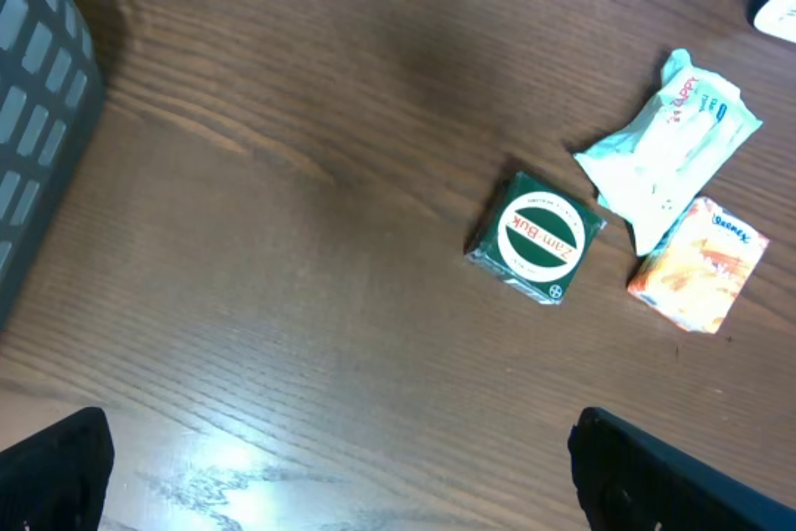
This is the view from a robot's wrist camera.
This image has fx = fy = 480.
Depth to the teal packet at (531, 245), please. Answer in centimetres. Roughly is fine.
30 centimetres

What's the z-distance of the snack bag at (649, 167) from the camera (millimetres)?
302 millimetres

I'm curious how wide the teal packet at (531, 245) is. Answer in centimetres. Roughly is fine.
6 centimetres

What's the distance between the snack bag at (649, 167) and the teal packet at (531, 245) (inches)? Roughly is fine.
4 inches

